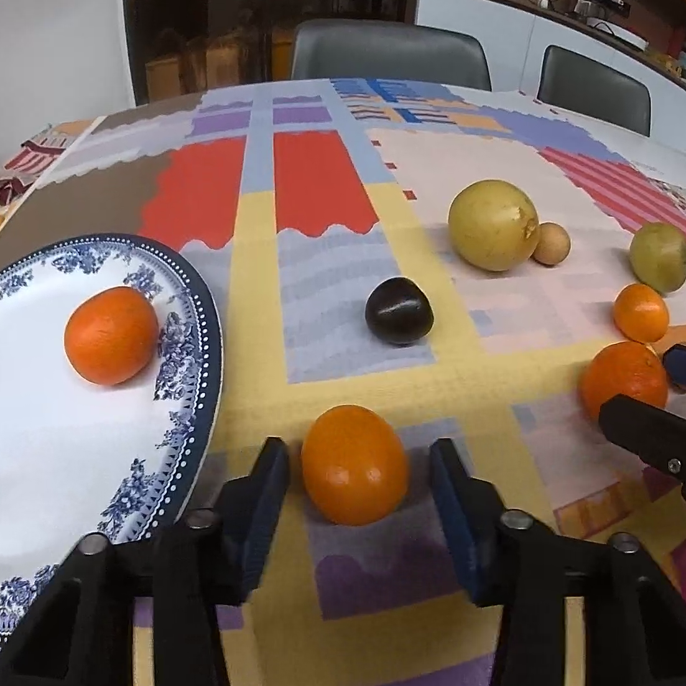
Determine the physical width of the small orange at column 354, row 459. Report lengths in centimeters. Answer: 3.0
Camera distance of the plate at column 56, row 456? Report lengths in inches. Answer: 4.3
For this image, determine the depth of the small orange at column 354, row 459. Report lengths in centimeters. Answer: 10.0
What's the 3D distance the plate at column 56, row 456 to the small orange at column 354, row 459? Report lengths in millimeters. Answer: 117
